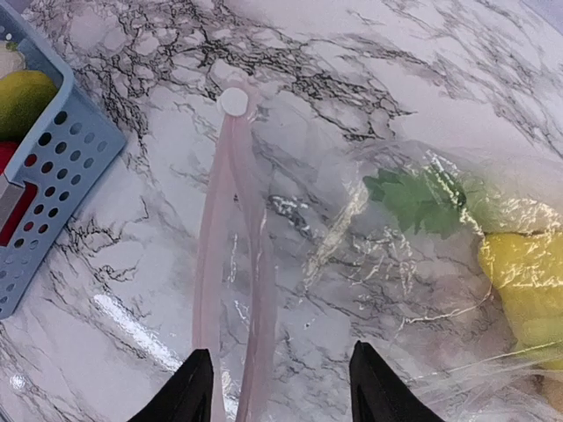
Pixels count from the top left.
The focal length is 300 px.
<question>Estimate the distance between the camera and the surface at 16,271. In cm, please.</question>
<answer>16.2 cm</answer>
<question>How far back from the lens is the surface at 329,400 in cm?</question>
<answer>16.3 cm</answer>
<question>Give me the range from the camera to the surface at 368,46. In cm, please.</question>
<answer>21.2 cm</answer>
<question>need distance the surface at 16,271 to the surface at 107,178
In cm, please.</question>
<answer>10.2 cm</answer>
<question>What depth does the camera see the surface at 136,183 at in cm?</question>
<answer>19.8 cm</answer>
